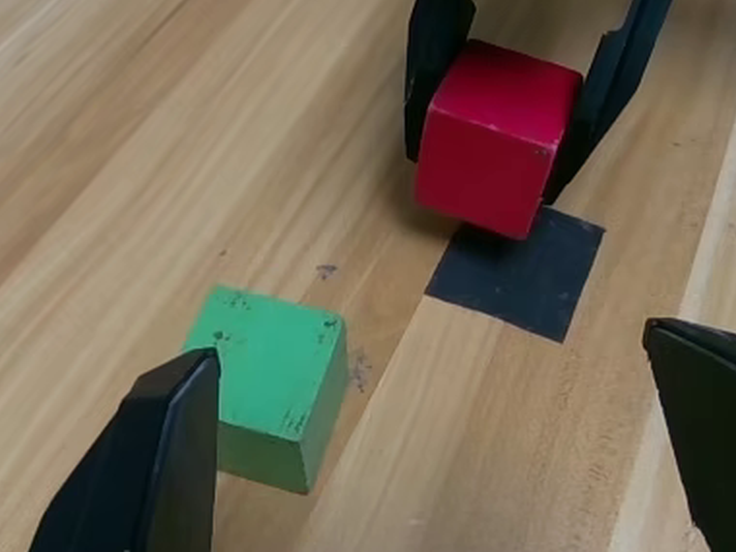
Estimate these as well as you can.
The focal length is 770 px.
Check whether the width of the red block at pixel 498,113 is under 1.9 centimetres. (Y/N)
N

